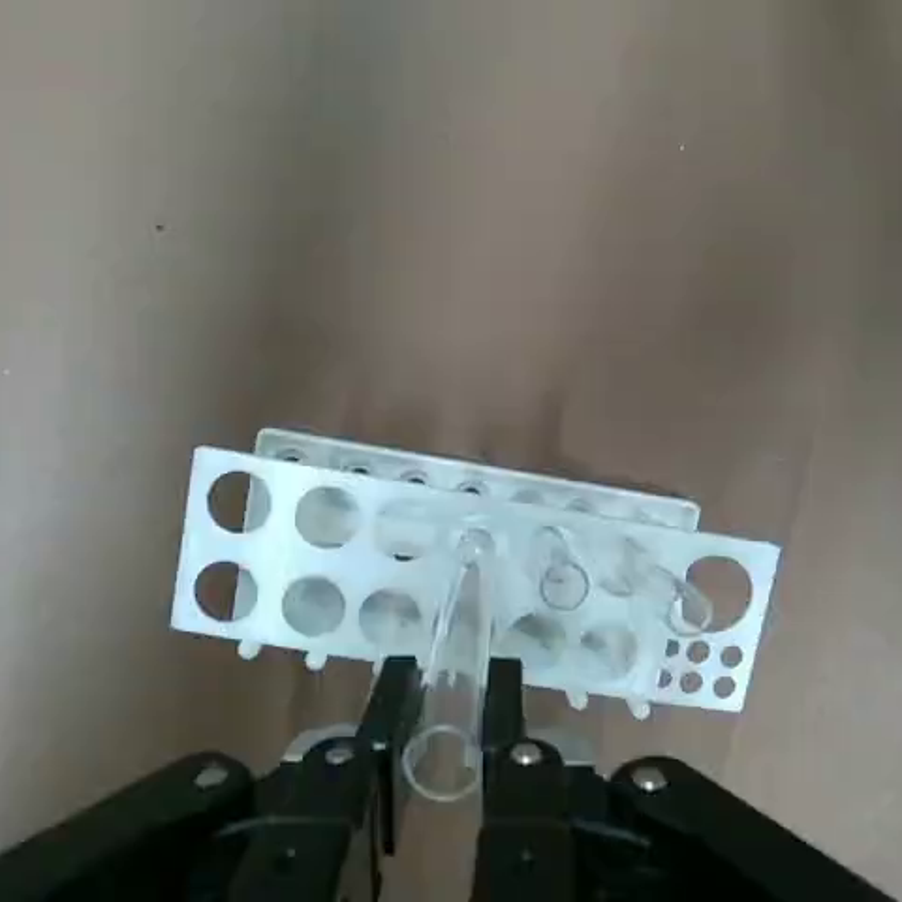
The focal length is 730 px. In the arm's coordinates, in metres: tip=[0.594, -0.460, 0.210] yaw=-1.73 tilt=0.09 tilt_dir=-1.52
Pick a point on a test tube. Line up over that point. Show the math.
Test tube: at (442, 756)
Spot straight below the gripper: (455, 697)
Error right in the image: about -0.003 m
Error up in the image: about 0.001 m
Image right, in the arm's axes = (cos(yaw), sin(yaw)) = (cos(-1.73), sin(-1.73)) = (-0.159, -0.987)
Image up, in the arm's axes = (-sin(yaw), cos(yaw)) = (0.987, -0.159)
Move = error right * image right + error up * image up = -0.003 * (-0.159, -0.987) + 0.001 * (0.987, -0.159) = (0.001, 0.003) m
Target = tip + move = (0.594, -0.460) + (0.001, 0.003) = (0.595, -0.457) m
Length of the move = sqrt(0.001^2 + 0.003^2) = 0.003 m
Lined up before moving (within 0.02 m)? 0.003 < 0.02, so yes
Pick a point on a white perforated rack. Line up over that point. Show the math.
White perforated rack: at (342, 555)
Spot straight below the gripper: (455, 697)
Error right in the image: about -0.038 m
Error up in the image: about 0.005 m
Image right, in the arm's axes = (cos(yaw), sin(yaw)) = (cos(-1.73), sin(-1.73)) = (-0.159, -0.987)
Image up, in the arm's axes = (-sin(yaw), cos(yaw)) = (0.987, -0.159)
Move = error right * image right + error up * image up = -0.038 * (-0.159, -0.987) + 0.005 * (0.987, -0.159) = (0.011, 0.037) m
Target = tip + move = (0.594, -0.460) + (0.011, 0.037) = (0.605, -0.423) m
Length of the move = sqrt(0.011^2 + 0.037^2) = 0.039 m
Lined up before moving (within 0.02 m)? 0.039 >= 0.02, so no
